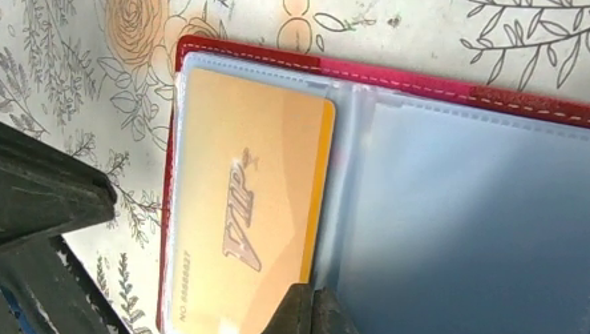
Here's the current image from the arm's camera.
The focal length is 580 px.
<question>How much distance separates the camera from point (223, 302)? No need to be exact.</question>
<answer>17 centimeters</answer>
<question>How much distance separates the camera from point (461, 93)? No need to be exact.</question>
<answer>13 centimeters</answer>
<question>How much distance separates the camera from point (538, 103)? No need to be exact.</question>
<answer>11 centimeters</answer>
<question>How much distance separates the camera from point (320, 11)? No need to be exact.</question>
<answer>15 centimeters</answer>
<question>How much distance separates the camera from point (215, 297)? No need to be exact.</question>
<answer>18 centimeters</answer>
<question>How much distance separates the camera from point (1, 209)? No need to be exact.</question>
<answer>18 centimeters</answer>
